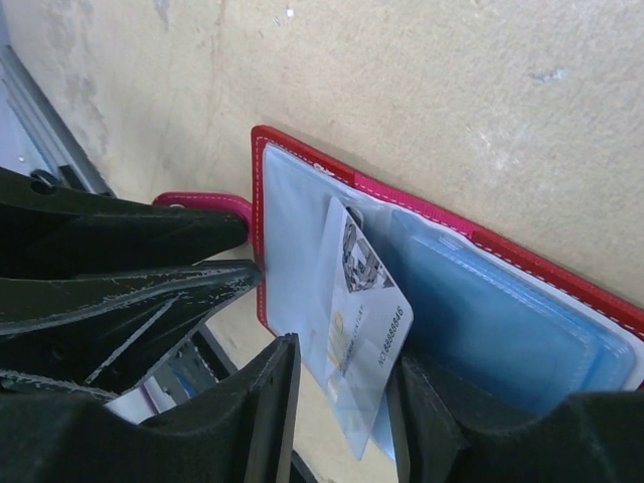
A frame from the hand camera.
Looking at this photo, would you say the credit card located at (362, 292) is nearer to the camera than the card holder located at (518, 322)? No
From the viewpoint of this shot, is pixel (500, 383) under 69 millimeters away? No
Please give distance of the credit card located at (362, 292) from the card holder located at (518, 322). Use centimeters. Around 4.6 centimeters
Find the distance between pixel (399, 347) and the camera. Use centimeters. Around 12.2 centimeters
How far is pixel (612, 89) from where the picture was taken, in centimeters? Around 8.4 centimeters
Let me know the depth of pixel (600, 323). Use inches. Around 3.7 inches
